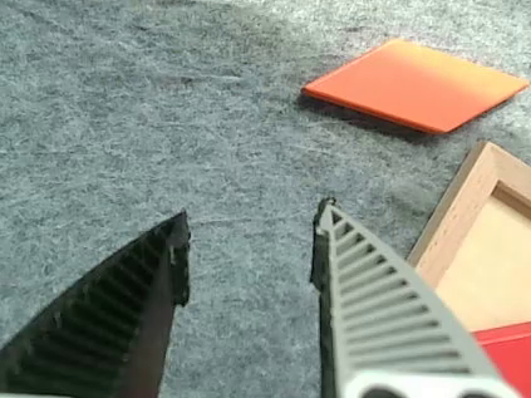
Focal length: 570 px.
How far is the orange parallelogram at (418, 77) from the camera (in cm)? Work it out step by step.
True size: about 2.6 cm
Edges: (404, 125), (427, 48)
Size in the image = sqrt((427 - 404)^2 + (125 - 48)^2) = 80 px
Depth = focal length * true size / size in the image = 570 * 2.6 / 80 = 18.5 cm
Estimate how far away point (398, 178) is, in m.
0.190
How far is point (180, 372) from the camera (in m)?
0.181
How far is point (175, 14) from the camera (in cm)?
18.7
